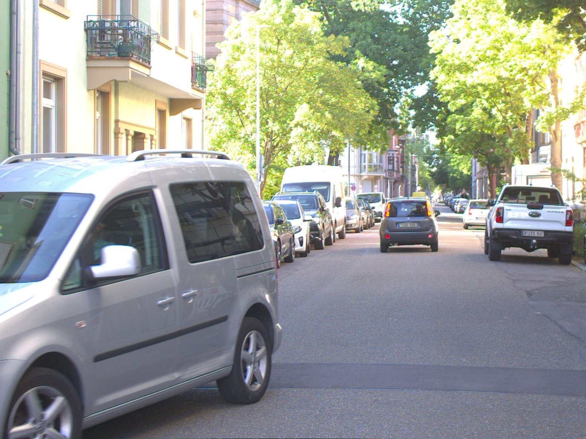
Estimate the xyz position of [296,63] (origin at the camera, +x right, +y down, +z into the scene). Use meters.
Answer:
(0.15, -7.23, 58.35)

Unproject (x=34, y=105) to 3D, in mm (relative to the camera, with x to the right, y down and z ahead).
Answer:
(-4936, -2158, 23919)

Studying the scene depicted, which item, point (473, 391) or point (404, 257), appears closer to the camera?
point (473, 391)

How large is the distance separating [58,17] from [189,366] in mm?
18455

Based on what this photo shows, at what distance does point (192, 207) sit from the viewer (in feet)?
27.5

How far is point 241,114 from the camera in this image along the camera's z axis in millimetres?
60859

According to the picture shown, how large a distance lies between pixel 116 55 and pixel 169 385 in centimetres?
2109

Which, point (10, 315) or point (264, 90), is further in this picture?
point (264, 90)

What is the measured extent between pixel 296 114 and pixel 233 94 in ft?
11.2

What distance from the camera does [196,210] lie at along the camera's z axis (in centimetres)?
854

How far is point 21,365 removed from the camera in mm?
6396

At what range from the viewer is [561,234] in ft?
94.5

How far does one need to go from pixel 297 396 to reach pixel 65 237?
7.23 feet

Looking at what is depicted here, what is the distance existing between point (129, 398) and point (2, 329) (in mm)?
1190

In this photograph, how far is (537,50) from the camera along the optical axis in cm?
4423

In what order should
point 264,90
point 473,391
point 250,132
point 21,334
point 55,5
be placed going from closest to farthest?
point 21,334
point 473,391
point 55,5
point 264,90
point 250,132

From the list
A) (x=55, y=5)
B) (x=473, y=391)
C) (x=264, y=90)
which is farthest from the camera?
(x=264, y=90)

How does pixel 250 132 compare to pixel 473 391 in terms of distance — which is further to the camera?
pixel 250 132

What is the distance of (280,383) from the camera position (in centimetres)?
939

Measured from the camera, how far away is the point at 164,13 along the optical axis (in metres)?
30.3

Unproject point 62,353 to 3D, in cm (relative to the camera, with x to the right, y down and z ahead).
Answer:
(-124, 72, 674)

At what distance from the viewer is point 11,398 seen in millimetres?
6366

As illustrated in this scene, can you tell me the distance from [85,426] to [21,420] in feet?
1.72
